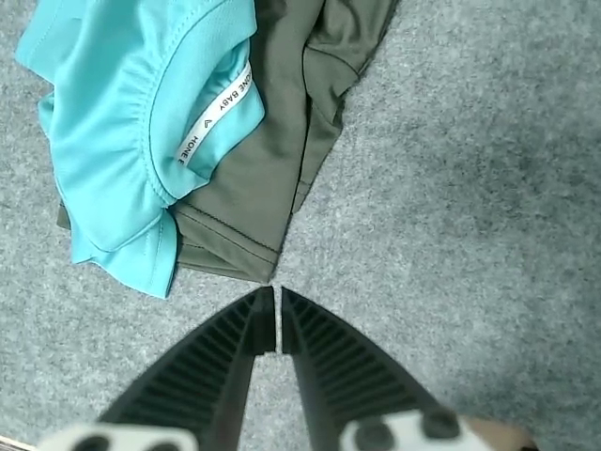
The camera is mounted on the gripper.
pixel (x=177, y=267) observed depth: 259 millimetres
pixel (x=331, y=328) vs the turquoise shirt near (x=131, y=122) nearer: Pixel (x=331, y=328)
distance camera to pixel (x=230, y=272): 248 millimetres
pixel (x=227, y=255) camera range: 243 millimetres
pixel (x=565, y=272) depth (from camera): 216 millimetres
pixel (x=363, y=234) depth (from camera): 235 millimetres
